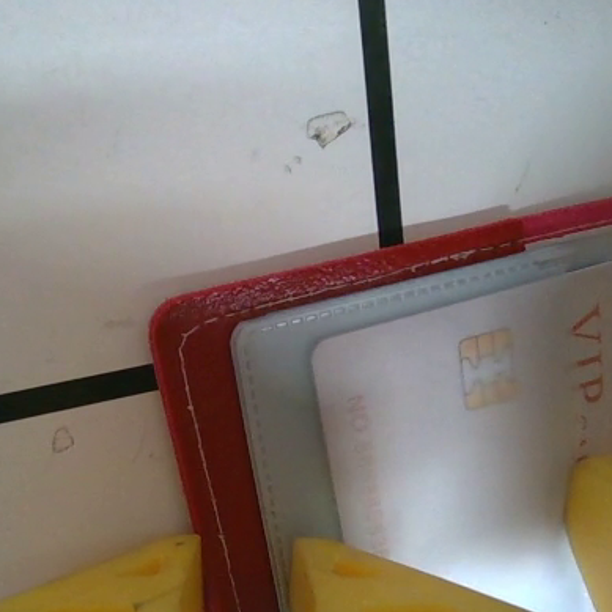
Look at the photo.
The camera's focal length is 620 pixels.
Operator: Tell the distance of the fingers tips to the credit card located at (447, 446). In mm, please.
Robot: 35 mm
